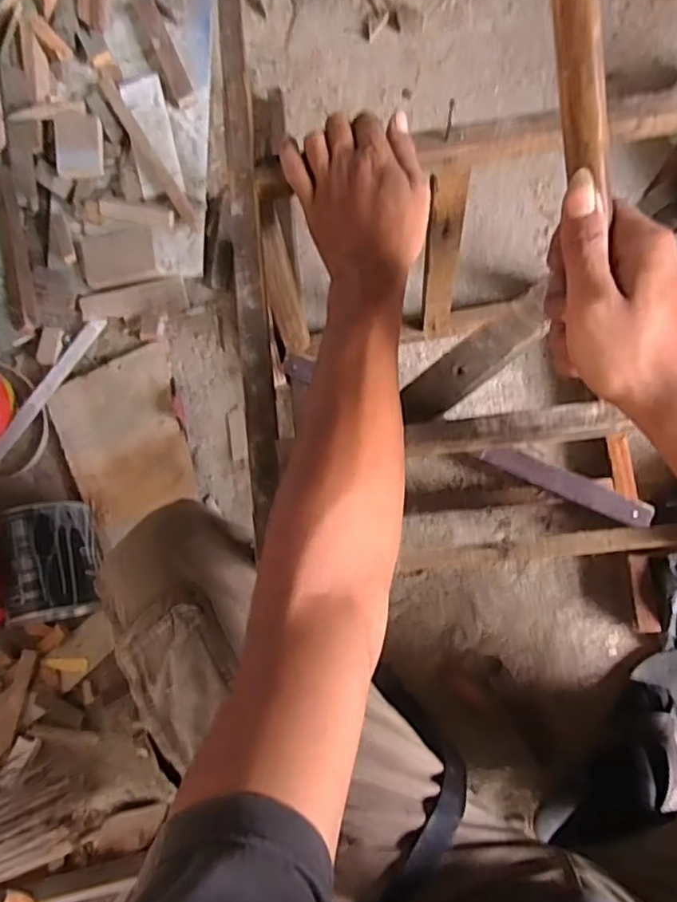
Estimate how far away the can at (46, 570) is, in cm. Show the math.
Edges: (53, 501), (53, 623)
Physical size ≈ 14.3 cm
Size in pixels = 623 - 501 = 122 px
Focal length ≈ 610 px
Distance = focal length · physical size / size in pixels = 610 · 14.3 / 122 = 71.5 cm
